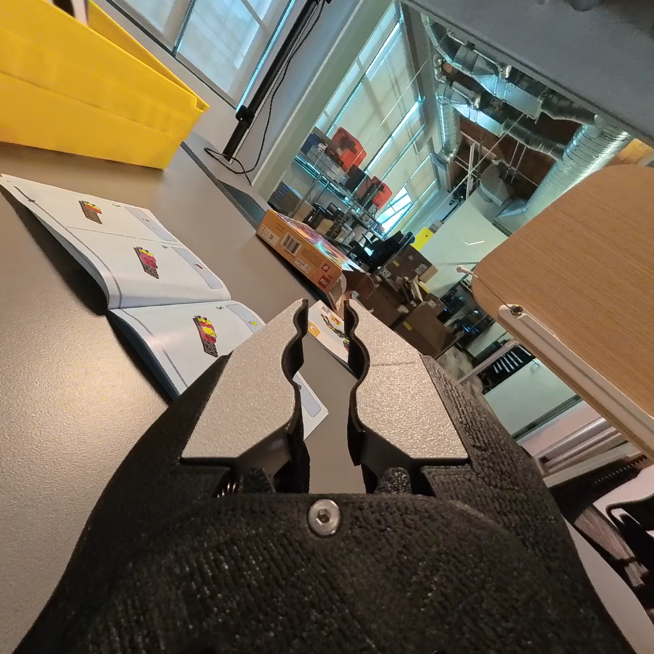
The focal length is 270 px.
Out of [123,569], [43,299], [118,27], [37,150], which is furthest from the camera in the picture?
[118,27]

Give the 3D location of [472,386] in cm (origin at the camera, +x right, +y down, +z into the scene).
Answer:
(232.4, 94.1, 436.9)

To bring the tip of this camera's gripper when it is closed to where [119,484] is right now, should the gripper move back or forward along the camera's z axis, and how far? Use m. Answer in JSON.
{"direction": "back", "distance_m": 0.094}

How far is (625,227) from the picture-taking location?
0.30 m

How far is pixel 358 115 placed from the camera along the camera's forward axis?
4.13 meters

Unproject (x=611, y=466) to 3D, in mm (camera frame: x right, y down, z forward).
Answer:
(2109, 1030, 2031)

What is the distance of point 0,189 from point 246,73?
3.64 m

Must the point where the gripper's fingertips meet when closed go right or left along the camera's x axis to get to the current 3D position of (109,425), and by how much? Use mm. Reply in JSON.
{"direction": "left", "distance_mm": 97}

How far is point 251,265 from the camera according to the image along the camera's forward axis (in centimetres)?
34.5

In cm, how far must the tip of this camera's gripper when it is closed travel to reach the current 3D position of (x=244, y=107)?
79.7

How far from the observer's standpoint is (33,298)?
0.14 meters

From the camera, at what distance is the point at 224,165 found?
0.64 meters

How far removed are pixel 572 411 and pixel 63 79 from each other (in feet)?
14.49

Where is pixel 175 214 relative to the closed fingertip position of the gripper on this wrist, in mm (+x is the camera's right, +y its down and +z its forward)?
(-171, -114, 157)

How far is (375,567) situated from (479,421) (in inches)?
1.77

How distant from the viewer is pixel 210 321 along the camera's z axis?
7.94 inches

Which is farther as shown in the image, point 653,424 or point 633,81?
point 633,81

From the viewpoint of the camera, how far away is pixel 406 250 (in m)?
4.00

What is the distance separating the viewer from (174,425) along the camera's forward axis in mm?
72

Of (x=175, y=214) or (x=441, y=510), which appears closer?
(x=441, y=510)

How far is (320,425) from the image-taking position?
0.22 metres

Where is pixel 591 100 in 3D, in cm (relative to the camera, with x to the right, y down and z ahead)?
(190.0, -162.4, 197.1)

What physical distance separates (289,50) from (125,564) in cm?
94.1

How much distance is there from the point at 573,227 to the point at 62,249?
48.5 cm

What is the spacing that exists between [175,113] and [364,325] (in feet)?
1.21

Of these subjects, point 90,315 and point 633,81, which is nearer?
point 90,315

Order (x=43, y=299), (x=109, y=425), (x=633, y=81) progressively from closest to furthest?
(x=109, y=425) → (x=43, y=299) → (x=633, y=81)
